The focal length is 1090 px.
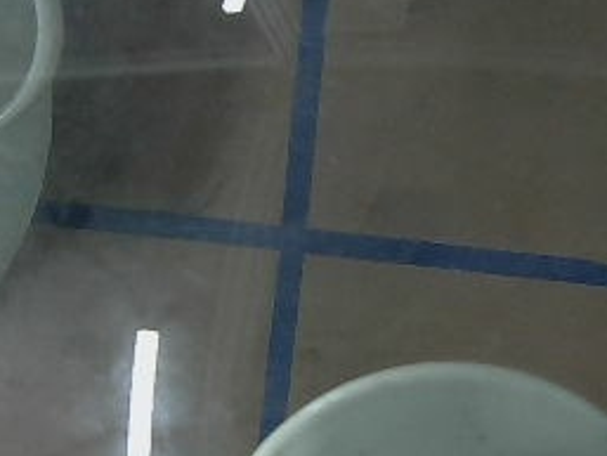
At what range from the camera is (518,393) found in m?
0.156

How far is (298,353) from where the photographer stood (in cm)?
36.3

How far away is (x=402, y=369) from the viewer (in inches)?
6.29

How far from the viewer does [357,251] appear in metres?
0.368

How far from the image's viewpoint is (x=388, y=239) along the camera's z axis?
37.0 cm

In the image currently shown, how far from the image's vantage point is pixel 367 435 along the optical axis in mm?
157

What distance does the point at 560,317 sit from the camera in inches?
15.37

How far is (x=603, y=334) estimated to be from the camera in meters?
0.392

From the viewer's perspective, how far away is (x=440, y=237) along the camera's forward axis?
0.373 metres
